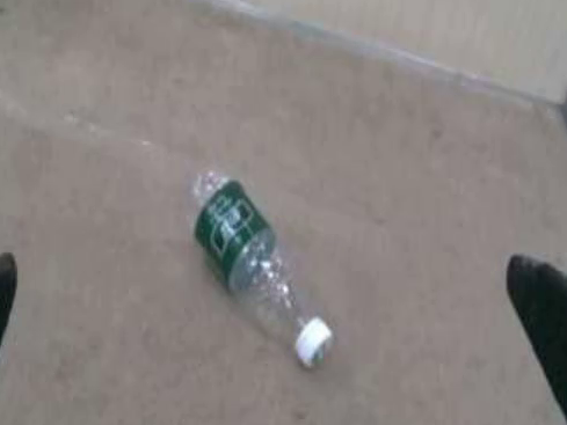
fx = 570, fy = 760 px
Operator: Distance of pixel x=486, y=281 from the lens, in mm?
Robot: Roughly 646 mm from the viewpoint.
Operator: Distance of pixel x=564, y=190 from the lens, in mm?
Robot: Roughly 855 mm from the viewpoint.
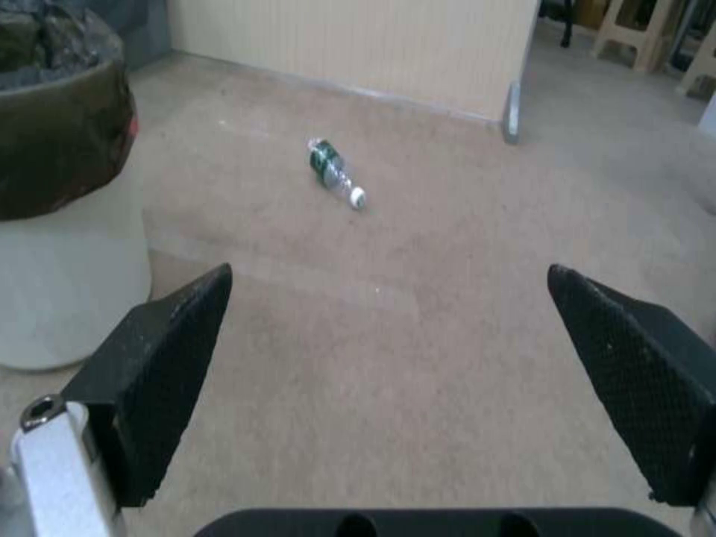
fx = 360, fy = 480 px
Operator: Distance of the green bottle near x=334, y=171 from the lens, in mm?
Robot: Roughly 795 mm from the viewpoint.
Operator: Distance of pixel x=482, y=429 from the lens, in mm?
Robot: Roughly 447 mm from the viewpoint.
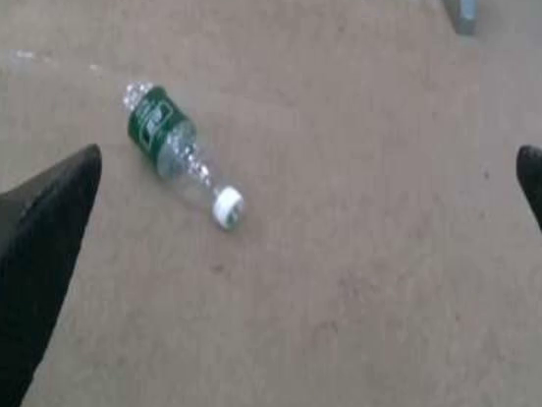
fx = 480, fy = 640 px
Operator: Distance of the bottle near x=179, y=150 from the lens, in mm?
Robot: Roughly 507 mm from the viewpoint.
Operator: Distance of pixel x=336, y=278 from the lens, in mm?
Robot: Roughly 481 mm from the viewpoint.
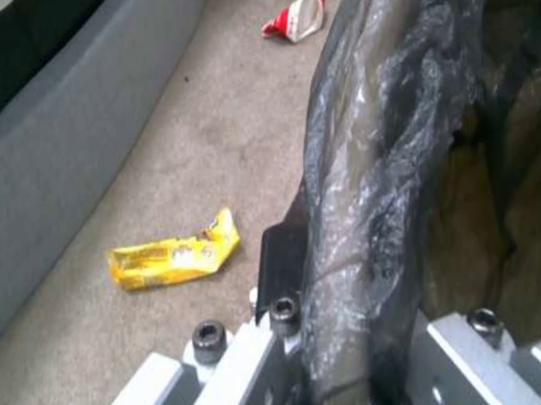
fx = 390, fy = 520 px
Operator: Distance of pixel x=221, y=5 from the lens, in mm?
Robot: Roughly 1031 mm from the viewpoint.
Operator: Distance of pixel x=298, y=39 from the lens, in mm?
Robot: Roughly 900 mm from the viewpoint.
